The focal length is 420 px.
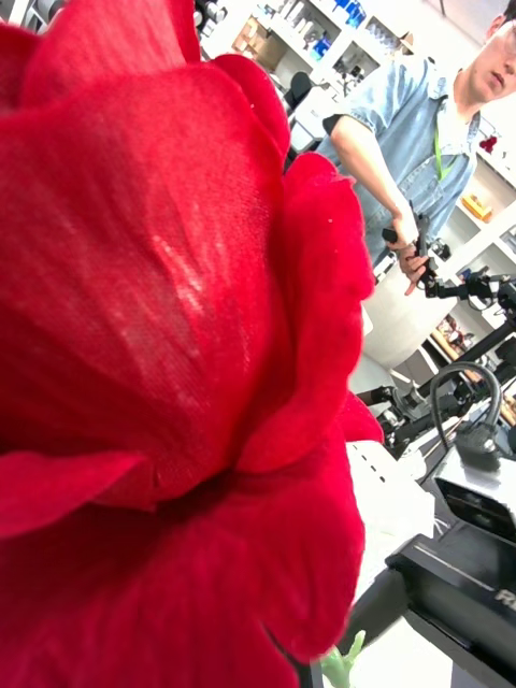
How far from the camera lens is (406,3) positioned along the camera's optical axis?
4454mm

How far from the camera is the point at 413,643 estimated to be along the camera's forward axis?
2.094ft

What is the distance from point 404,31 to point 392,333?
13.861 ft

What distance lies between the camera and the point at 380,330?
2.00m

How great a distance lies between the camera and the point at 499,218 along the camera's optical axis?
4434mm

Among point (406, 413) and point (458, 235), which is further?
point (458, 235)

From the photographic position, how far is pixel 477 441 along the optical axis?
0.674 ft

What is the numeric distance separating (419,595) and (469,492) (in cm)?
8.6

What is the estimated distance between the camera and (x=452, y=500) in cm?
23.1

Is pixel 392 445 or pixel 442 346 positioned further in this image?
pixel 442 346

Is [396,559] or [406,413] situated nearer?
[396,559]

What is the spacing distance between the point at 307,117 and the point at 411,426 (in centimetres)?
155.9

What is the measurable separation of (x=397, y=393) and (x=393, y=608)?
0.91 metres

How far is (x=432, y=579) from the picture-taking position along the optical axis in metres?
0.24

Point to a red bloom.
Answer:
(161,354)

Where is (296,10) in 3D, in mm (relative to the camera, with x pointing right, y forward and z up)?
(452, 4656, 3741)

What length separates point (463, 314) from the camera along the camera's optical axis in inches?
122.19

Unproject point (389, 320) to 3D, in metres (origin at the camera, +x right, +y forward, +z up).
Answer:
(0.632, 1.990, 0.111)
